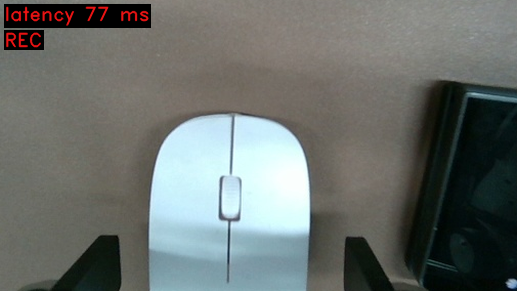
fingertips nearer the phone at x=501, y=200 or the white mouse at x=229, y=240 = the white mouse
